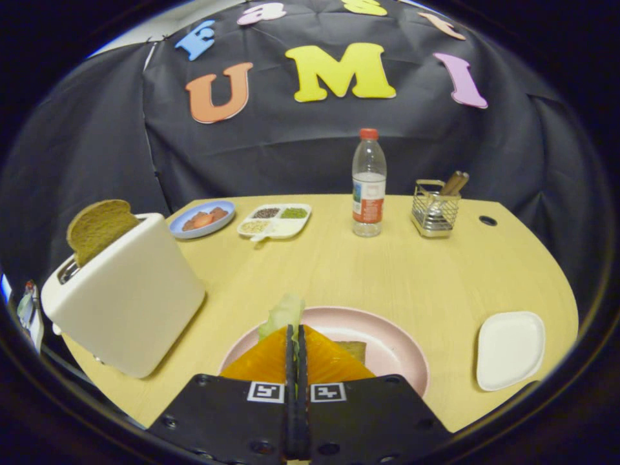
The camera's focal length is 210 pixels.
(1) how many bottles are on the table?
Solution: just one
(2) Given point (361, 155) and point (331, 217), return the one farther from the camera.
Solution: point (331, 217)
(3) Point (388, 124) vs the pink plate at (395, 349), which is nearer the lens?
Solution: the pink plate at (395, 349)
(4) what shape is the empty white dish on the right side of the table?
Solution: It's a square with rounded corners.
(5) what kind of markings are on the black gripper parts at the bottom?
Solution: black-and-white square tags
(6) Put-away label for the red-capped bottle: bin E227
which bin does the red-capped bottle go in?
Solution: bin E227
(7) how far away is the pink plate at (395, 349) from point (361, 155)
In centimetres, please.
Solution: 33.8 centimeters
